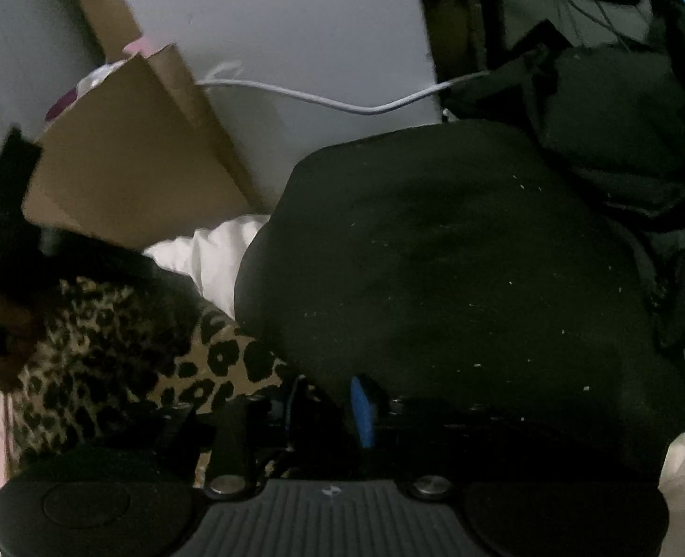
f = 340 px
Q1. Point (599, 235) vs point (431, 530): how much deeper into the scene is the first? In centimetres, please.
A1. by 14.0 cm

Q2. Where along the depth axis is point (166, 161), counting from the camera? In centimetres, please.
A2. Estimated at 29.9 cm.

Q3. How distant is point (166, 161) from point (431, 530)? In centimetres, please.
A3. 35.3 cm or so.

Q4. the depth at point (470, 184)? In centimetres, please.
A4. Somewhere near 23.0 cm.

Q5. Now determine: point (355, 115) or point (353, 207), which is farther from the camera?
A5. Point (355, 115) is deeper.

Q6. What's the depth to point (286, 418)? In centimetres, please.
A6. Approximately 8.9 cm.

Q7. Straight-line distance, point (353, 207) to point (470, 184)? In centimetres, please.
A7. Looks like 8.6 cm.

